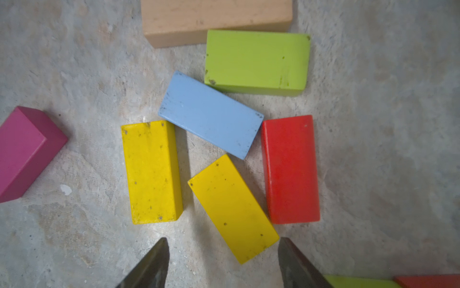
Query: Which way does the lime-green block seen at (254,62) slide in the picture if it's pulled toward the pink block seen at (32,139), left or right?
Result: left
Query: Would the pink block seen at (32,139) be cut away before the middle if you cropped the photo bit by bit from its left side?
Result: yes
